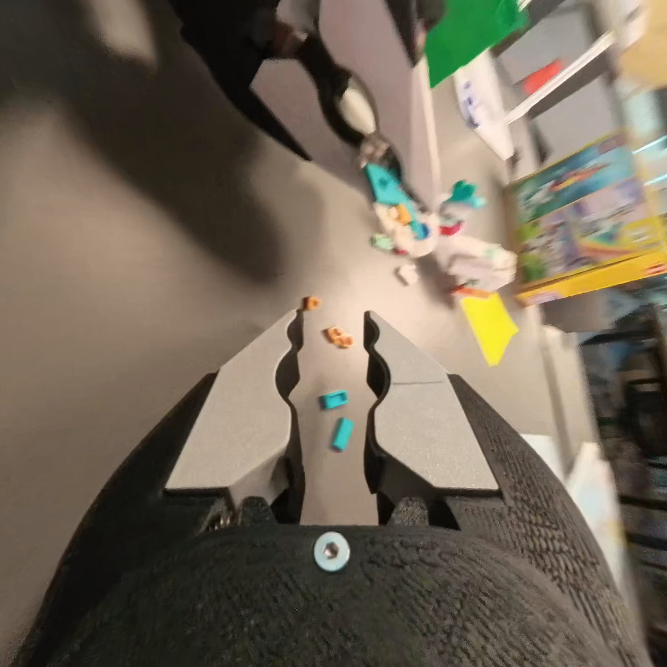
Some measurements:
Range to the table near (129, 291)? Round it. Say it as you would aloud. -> Twelve centimetres
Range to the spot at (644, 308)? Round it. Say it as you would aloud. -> Two hundred thirteen centimetres
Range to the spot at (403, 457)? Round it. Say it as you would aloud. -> Seven centimetres
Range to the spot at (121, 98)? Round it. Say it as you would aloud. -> Fourteen centimetres
